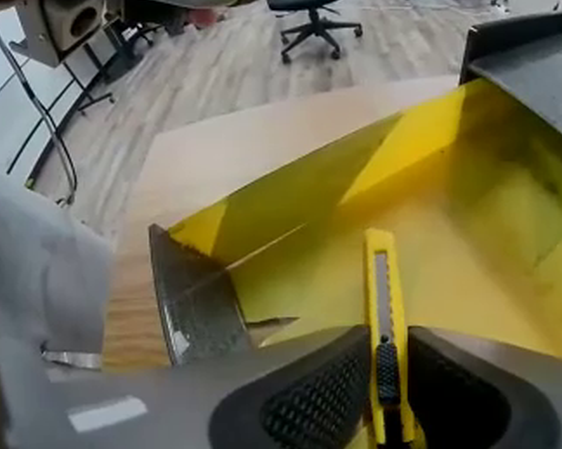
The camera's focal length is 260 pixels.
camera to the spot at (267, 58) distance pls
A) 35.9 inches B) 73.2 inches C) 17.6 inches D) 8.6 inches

B

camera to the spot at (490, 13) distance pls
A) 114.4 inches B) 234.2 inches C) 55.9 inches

C

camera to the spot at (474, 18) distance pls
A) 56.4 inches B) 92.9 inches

A

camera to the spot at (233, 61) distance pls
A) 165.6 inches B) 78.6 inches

B

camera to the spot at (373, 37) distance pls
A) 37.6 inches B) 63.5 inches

B

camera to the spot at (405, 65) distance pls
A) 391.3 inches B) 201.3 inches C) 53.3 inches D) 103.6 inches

C

